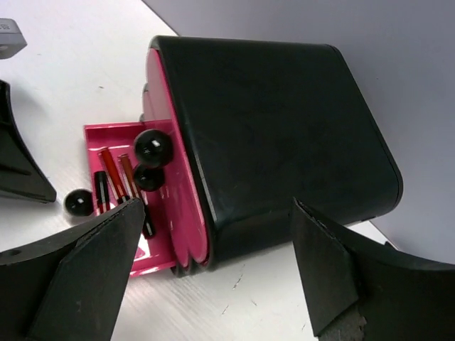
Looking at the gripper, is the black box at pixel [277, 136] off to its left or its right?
right
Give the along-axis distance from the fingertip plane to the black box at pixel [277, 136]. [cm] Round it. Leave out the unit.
8
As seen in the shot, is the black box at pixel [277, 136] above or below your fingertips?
above
